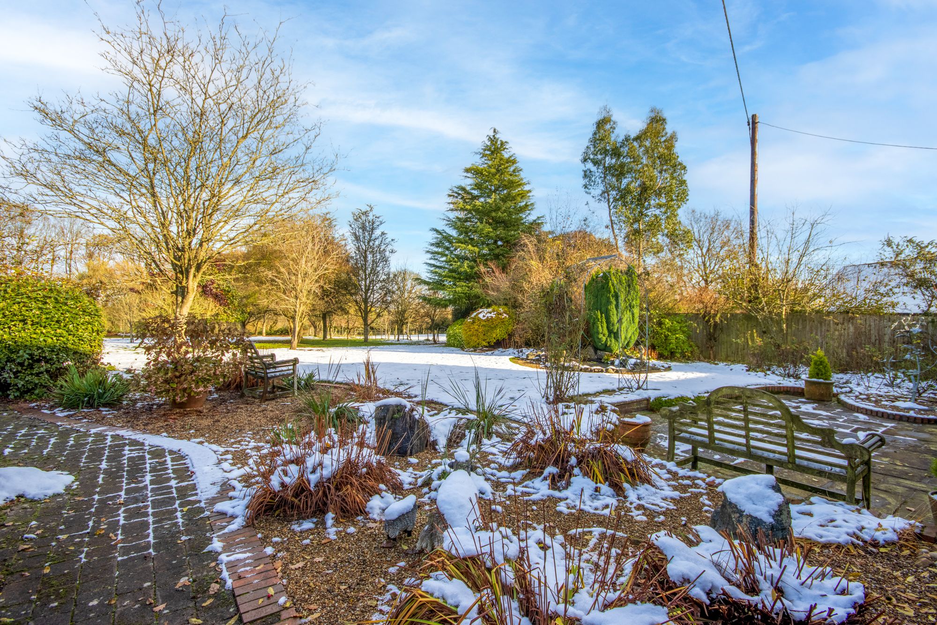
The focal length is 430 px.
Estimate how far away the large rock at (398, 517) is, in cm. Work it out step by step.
Opposite edges: (408, 495), (408, 535)
Physical size ≈ 22.8 cm
Apparent size = 535 - 495 = 40 px
Distance from the camera = focal length * physical size / apparent size = 430 * 22.8 / 40 = 245.1 cm
